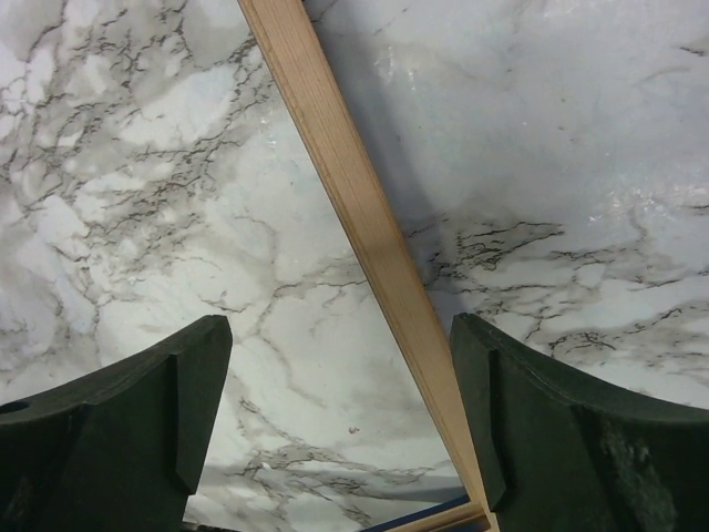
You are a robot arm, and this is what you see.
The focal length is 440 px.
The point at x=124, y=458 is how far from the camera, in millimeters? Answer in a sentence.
The camera sees the point at x=124, y=458 at a depth of 82 millimetres.
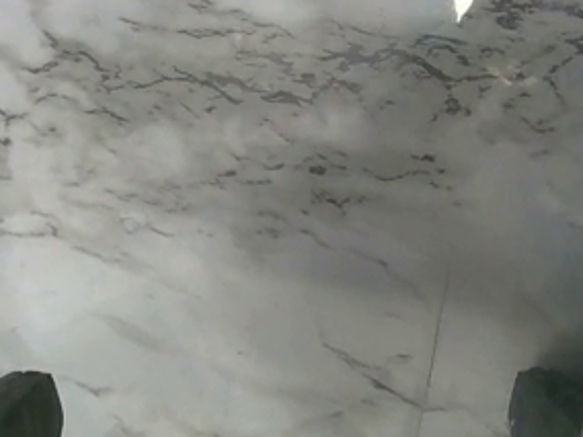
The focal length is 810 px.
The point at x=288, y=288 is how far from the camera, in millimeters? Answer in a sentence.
The camera sees the point at x=288, y=288 at a depth of 167 millimetres.
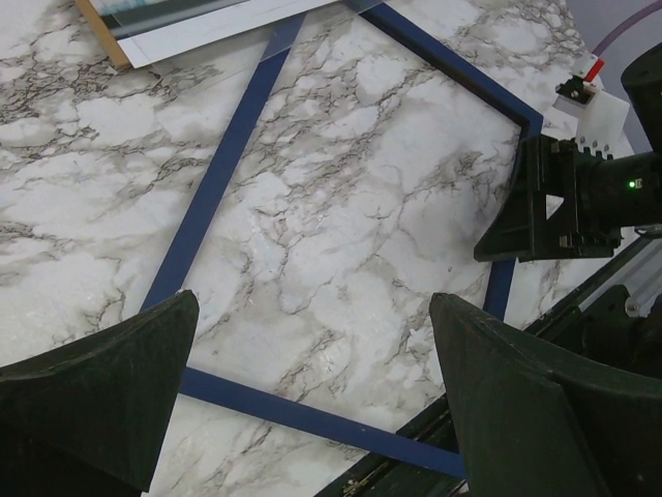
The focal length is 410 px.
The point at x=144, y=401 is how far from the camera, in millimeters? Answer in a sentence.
The camera sees the point at x=144, y=401 at a depth of 107 millimetres.
